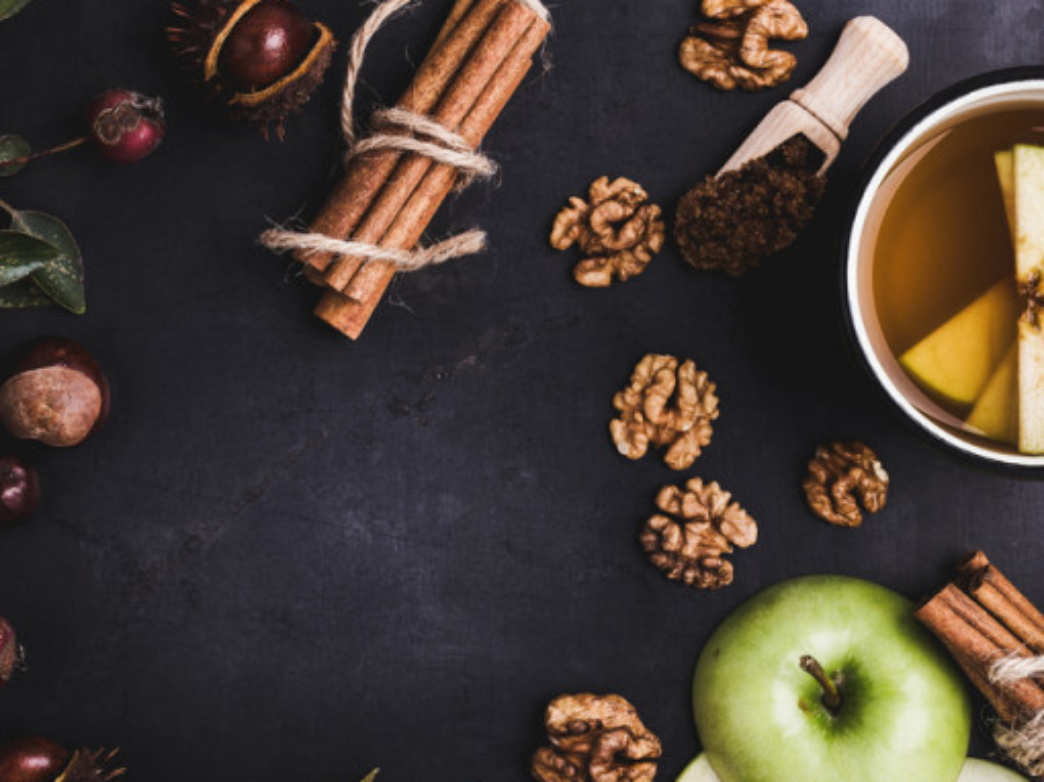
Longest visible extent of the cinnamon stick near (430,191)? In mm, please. 90mm.
